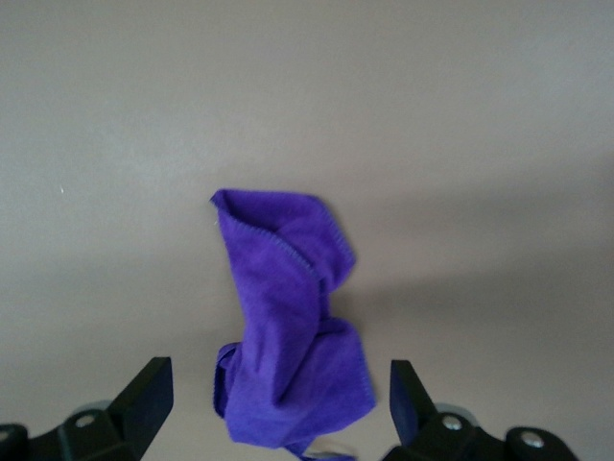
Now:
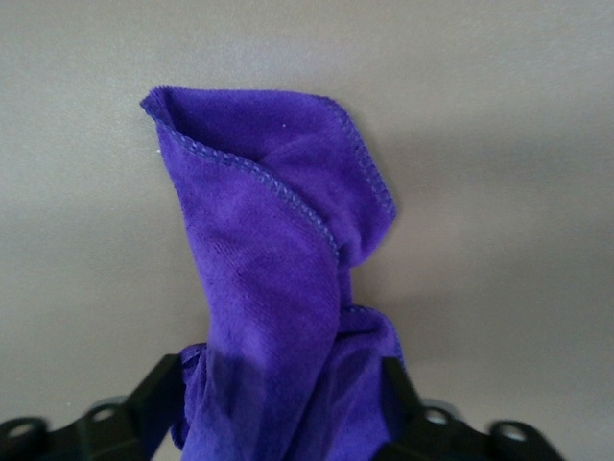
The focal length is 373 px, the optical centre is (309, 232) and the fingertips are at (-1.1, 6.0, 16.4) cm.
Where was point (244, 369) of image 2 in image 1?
[266, 345]
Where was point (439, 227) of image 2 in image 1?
[381, 268]
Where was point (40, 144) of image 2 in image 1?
[145, 219]
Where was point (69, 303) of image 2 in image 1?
[151, 315]
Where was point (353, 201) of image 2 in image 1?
[329, 254]
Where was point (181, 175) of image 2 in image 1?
[230, 238]
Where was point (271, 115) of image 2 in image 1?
[282, 206]
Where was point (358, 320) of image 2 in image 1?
[332, 325]
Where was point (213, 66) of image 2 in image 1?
[249, 177]
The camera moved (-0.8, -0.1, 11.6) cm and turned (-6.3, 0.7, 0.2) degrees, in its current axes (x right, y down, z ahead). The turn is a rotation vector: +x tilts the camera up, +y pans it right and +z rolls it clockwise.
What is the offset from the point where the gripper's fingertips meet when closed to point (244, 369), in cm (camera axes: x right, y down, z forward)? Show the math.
In image 1: (266, 345)
Lens distortion: small
Corrected for the turn = (266, 345) rotated by (6.3, -0.7, -0.2) degrees = (263, 302)
Disparity in y = 302 - 369 = -67 px
Pixels from centre = 302 - 232 = 70 px
Depth = (focal length * move down - pixels from centre * move ahead) / disparity = (373 * (-0.1) - 70 * 11.6) / (-67) = (-37.3 - 812) / (-67) = -849.3 / (-67) = 12.7 cm
Right of the camera = (x - centre x) * depth / focal length = (244 - 309) * 12.7 / 373 = -2.2 cm
Down from the camera = (y - centre y) * depth / focal length = (369 - 232) * 12.7 / 373 = 4.7 cm
Offset = (right, down, depth) - fingertips = (-2.2, 4.7, 12.7) - (-1.1, 6.0, 16.4) = (-1.1, -1.3, -3.7) cm
Between the fingers? maybe
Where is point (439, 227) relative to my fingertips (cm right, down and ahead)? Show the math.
In image 1: (381, 268)
Lens distortion: small
Corrected for the turn = (381, 268) rotated by (6.3, -0.7, -0.2) degrees = (376, 227)
Disparity in x = 376 - 439 = -63 px
Pixels from centre = 376 - 309 = 67 px
Depth = (focal length * move right - pixels from centre * move ahead) / disparity = (373 * (-0.8) - 67 * 11.6) / (-63) = (-298.4 - 777.2) / (-63) = -1075.6 / (-63) = 17.1 cm
Right of the camera = (x - centre x) * depth / focal length = (439 - 309) * 17.1 / 373 = 6.0 cm
Down from the camera = (y - centre y) * depth / focal length = (227 - 232) * 17.1 / 373 = -0.2 cm
Offset = (right, down, depth) - fingertips = (6.0, -0.2, 17.1) - (-1.1, 6.0, 16.4) = (7.1, -6.2, 0.7) cm
Between the fingers? no
